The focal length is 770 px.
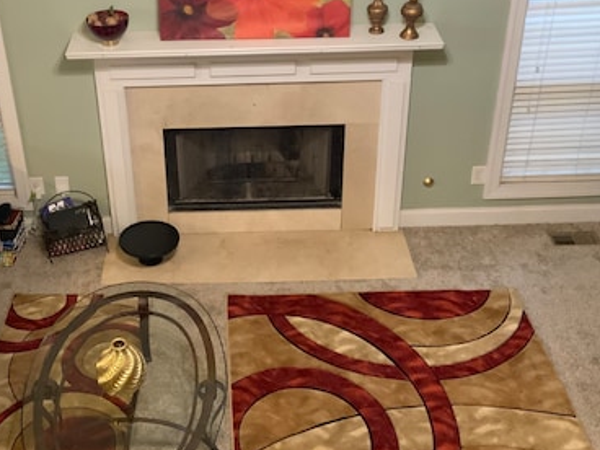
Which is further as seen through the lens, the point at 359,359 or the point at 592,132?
the point at 592,132

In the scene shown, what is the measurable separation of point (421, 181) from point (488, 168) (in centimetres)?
37

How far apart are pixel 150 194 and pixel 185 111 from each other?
0.55 metres

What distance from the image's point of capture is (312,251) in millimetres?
4295

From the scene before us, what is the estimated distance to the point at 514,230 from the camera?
4553 mm

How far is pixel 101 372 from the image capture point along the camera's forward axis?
2862mm

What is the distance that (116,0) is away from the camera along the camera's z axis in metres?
3.69

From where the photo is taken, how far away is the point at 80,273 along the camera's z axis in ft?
13.4

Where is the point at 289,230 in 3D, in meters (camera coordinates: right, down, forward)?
(-0.06, 0.03, 4.46)

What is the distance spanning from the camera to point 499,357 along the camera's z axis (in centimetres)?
367

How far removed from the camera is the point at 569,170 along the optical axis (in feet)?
14.8

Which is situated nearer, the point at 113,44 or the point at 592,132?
the point at 113,44

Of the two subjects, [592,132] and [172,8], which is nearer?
[172,8]

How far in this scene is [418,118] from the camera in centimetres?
421

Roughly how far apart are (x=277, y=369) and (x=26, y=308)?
1328 millimetres

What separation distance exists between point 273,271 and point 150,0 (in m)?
1.55

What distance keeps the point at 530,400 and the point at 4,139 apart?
2.93 m

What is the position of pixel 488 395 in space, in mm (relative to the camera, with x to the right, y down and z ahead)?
(798, 725, 3471)

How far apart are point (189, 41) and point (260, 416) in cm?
183

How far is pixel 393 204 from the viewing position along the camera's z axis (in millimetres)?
4428

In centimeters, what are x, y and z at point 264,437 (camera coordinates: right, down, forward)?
(-15, 87, 321)
